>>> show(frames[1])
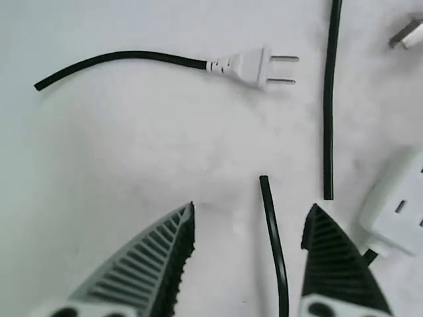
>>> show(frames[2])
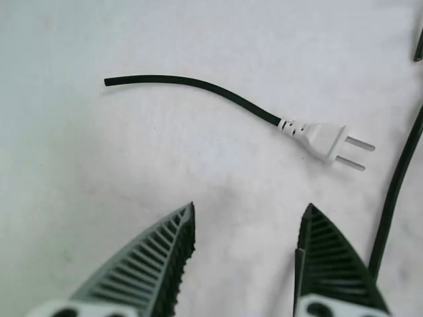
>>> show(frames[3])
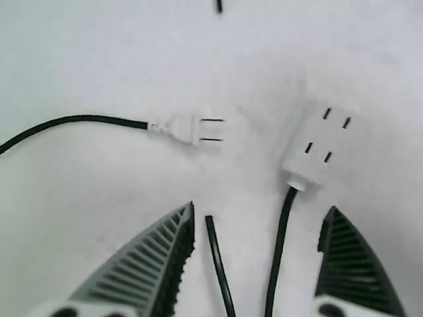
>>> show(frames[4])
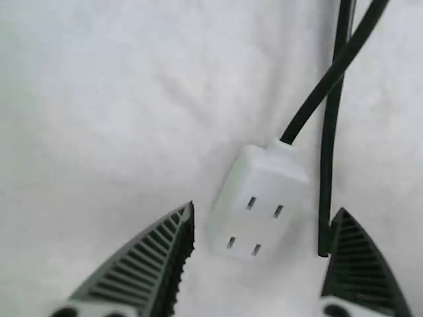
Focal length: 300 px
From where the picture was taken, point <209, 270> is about 164 mm away.
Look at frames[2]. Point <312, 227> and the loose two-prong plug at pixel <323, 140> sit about 81 mm from each other.
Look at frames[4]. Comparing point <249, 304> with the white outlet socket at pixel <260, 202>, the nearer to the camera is the white outlet socket at pixel <260, 202>.
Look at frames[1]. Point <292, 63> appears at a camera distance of 176 mm.
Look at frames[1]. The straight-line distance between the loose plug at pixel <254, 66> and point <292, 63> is 24 mm.
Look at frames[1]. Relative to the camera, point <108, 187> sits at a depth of 206 mm.
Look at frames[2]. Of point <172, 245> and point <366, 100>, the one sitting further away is point <366, 100>.
